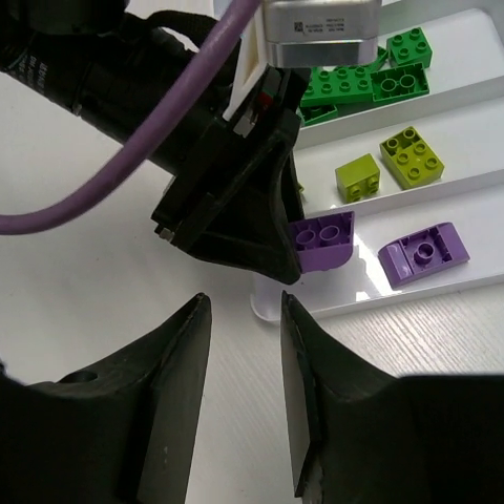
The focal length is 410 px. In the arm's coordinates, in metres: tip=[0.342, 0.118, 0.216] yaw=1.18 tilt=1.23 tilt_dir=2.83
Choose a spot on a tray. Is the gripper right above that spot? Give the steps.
Tray: at (491, 120)
Where the gripper would land: (305, 358)
Error right in the image ≈ 0.169 m
Error up in the image ≈ 0.198 m
Image right, in the arm's axes = (cos(yaw), sin(yaw)) = (cos(1.18), sin(1.18)) = (0.381, 0.925)
Image up, in the arm's axes = (-sin(yaw), cos(yaw)) = (-0.925, 0.381)
Move = error right × image right + error up × image up = 0.169 × (0.381, 0.925) + 0.198 × (-0.925, 0.381) = (-0.119, 0.232) m
Target = tip + move = (0.342, 0.118) + (-0.119, 0.232) = (0.223, 0.350) m
Length of the move = √((-0.119)² + 0.232²) = 0.261 m
Lined up (within 0.02 m)? 0.261 ≥ 0.02, so no
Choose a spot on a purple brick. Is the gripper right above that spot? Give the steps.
Purple brick: at (432, 251)
Where the gripper would land: (305, 358)
Error right in the image ≈ 0.102 m
Error up in the image ≈ 0.078 m
Image right, in the arm's axes = (cos(yaw), sin(yaw)) = (cos(1.18), sin(1.18)) = (0.381, 0.925)
Image up, in the arm's axes = (-sin(yaw), cos(yaw)) = (-0.925, 0.381)
Move = error right × image right + error up × image up = 0.102 × (0.381, 0.925) + 0.078 × (-0.925, 0.381) = (-0.033, 0.124) m
Target = tip + move = (0.342, 0.118) + (-0.033, 0.124) = (0.309, 0.242) m
Length of the move = √((-0.033)² + 0.124²) = 0.128 m
Lined up (within 0.02 m)? 0.128 ≥ 0.02, so no
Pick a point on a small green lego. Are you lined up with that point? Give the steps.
Small green lego: at (359, 175)
Where the gripper would land: (305, 358)
Error right in the image ≈ 0.052 m
Error up in the image ≈ 0.141 m
Image right, in the arm's axes = (cos(yaw), sin(yaw)) = (cos(1.18), sin(1.18)) = (0.381, 0.925)
Image up, in the arm's axes = (-sin(yaw), cos(yaw)) = (-0.925, 0.381)
Move = error right × image right + error up × image up = 0.052 × (0.381, 0.925) + 0.141 × (-0.925, 0.381) = (-0.111, 0.102) m
Target = tip + move = (0.342, 0.118) + (-0.111, 0.102) = (0.231, 0.220) m
Length of the move = √((-0.111)² + 0.102²) = 0.151 m
Lined up (within 0.02 m)? 0.151 ≥ 0.02, so no
